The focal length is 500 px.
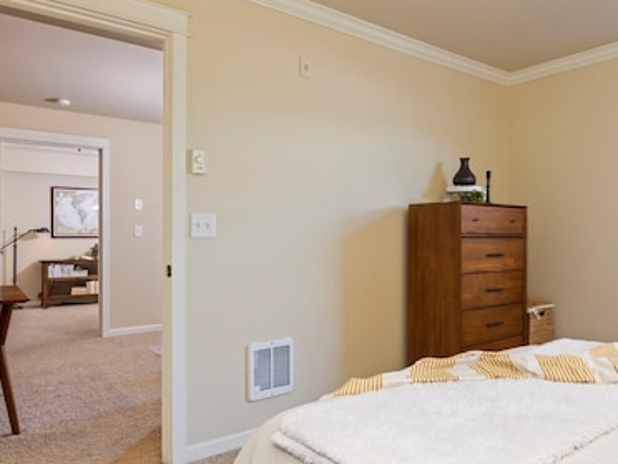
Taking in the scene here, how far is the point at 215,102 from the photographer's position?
102 inches

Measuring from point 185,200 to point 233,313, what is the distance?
613 millimetres

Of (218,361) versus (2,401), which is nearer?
(218,361)

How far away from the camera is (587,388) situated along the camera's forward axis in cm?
135

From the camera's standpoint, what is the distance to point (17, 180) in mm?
8702

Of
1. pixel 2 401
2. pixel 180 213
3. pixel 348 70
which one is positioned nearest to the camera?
pixel 180 213

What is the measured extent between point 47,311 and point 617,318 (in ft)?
24.5

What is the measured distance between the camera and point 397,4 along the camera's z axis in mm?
2731

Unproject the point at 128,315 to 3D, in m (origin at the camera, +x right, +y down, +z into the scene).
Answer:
(-1.93, 0.92, 5.90)

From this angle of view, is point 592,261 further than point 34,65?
No

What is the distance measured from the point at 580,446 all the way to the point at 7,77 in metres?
4.99

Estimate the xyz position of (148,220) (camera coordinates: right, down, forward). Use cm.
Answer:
(-178, -13, 609)

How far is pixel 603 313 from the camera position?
10.0 ft

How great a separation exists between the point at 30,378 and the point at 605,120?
15.1 ft

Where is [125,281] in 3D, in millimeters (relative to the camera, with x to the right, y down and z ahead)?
(-1968, 554, 5902)

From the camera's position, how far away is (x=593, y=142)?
314cm

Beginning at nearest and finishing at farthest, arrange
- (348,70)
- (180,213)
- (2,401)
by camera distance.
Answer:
(180,213) < (348,70) < (2,401)

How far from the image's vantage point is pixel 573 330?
3248mm

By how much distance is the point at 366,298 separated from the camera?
307 cm

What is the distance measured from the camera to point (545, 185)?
11.4 feet

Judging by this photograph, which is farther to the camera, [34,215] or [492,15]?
[34,215]

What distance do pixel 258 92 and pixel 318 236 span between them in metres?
0.85

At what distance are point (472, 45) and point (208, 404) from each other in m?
2.72
